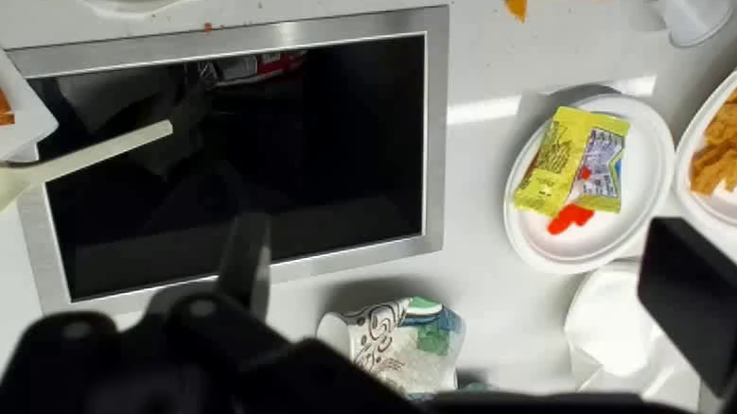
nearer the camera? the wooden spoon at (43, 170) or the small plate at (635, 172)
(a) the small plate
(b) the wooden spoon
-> b
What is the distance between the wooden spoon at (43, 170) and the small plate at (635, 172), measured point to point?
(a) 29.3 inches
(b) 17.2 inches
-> b
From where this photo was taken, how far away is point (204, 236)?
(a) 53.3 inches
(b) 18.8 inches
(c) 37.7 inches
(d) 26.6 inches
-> b
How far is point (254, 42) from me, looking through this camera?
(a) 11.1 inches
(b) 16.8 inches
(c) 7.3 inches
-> b
